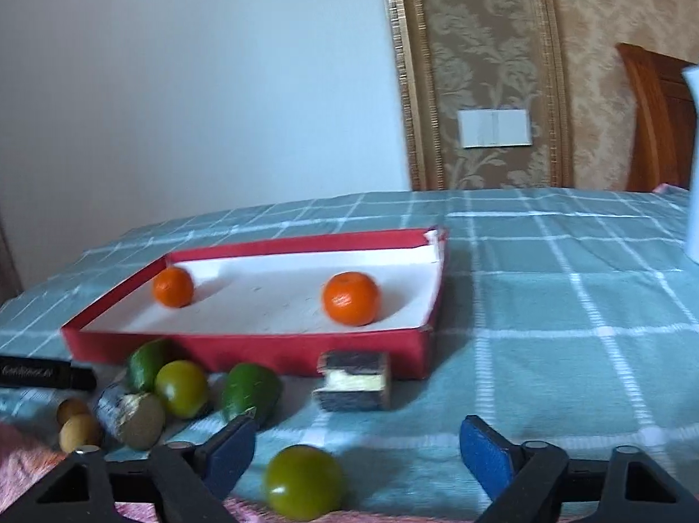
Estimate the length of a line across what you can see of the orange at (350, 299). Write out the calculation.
Actual span: about 4.2 cm
Opposite edges: (322, 299), (380, 299)
Span in pixels = 380 - 322 = 58 px
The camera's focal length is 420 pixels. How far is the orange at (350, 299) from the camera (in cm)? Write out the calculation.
Depth = focal length * actual span / span in pixels = 420 * 4.2 / 58 = 30.4 cm
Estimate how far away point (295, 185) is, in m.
0.992
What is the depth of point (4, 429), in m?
0.225
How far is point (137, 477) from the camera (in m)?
0.080
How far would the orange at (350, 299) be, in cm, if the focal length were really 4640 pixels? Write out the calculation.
Depth = focal length * actual span / span in pixels = 4640 * 4.2 / 58 = 336.0 cm
